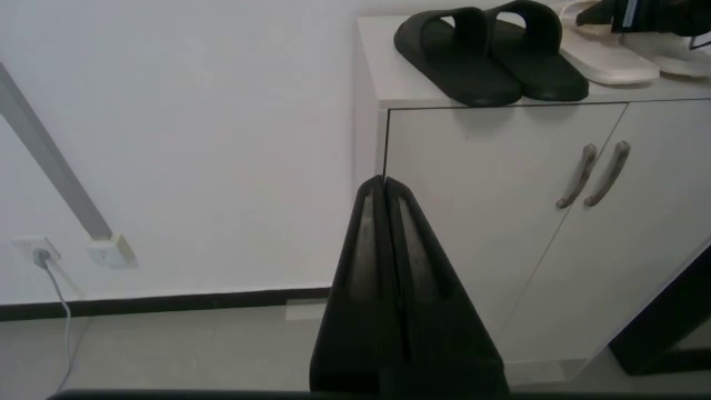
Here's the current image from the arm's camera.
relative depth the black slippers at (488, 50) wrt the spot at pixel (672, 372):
-479 mm.
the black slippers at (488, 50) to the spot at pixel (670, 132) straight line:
197 mm.
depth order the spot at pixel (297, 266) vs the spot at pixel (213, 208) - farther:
The spot at pixel (297, 266).
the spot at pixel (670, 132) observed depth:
347 mm.
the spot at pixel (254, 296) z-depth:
856 mm.
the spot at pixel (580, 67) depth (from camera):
337 mm.
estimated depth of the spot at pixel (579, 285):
516 mm.
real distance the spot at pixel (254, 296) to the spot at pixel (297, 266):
143 mm.
